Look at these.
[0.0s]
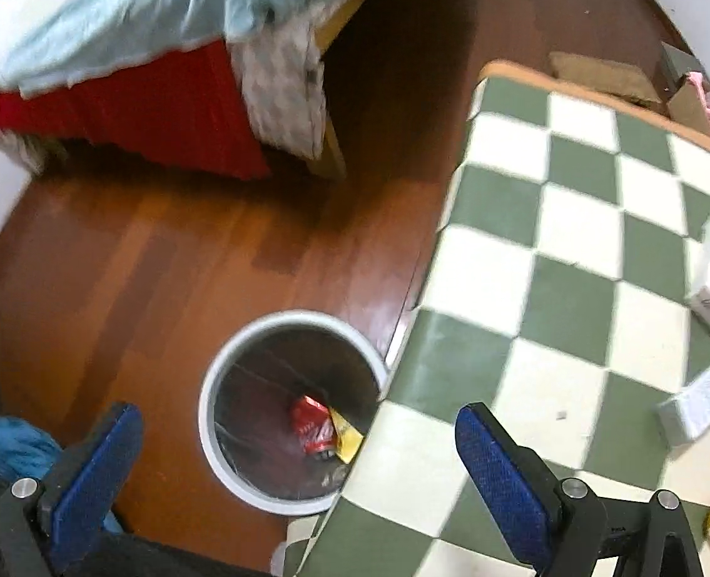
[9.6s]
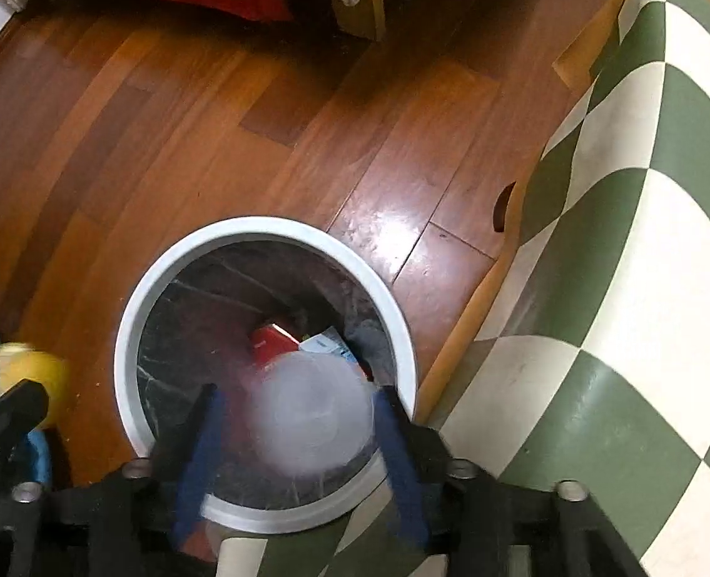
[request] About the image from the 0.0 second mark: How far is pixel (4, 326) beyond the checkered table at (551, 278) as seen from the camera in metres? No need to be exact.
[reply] 0.71 metres
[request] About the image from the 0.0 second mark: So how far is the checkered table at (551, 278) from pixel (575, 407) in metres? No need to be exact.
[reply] 0.10 metres
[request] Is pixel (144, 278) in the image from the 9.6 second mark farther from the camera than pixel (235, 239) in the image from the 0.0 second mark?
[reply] No
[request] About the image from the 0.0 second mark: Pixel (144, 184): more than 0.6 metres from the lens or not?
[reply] Yes
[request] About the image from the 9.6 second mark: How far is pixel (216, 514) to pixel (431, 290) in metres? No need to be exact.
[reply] 0.40 metres
